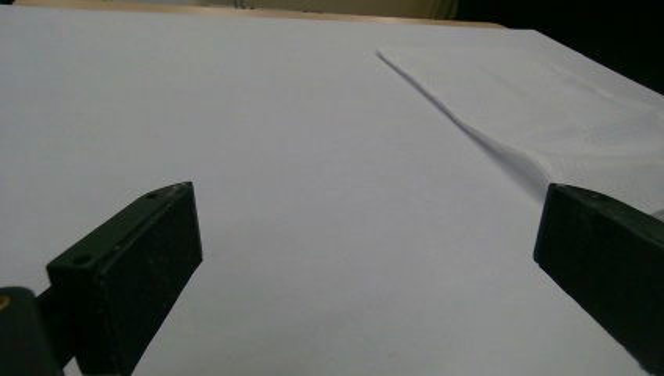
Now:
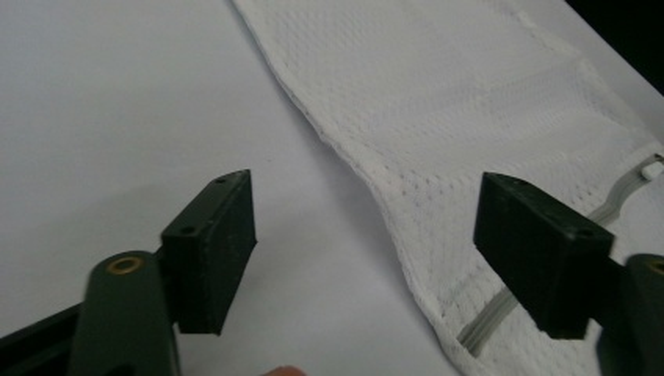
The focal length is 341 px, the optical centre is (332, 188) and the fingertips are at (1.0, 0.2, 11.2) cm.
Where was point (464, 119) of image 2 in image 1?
[575, 146]
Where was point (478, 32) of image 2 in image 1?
[570, 101]
